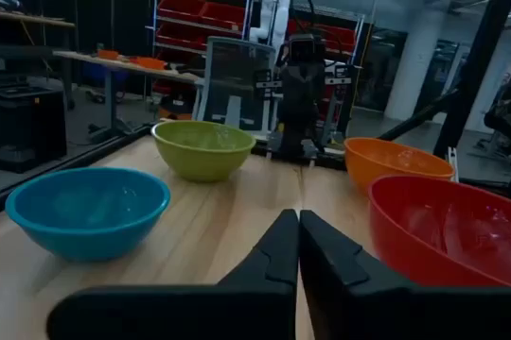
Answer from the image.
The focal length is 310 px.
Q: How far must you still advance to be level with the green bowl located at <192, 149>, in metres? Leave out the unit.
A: 0.380
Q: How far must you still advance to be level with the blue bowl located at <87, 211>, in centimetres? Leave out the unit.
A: 23.8
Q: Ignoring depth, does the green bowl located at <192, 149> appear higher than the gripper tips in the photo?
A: yes
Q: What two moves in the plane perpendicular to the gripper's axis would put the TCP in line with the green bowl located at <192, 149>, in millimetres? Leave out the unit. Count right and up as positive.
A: (-146, -78)
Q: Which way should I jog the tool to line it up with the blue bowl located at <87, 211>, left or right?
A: left
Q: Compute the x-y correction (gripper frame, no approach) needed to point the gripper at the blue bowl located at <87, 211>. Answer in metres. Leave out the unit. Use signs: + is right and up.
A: (-0.242, -0.116)
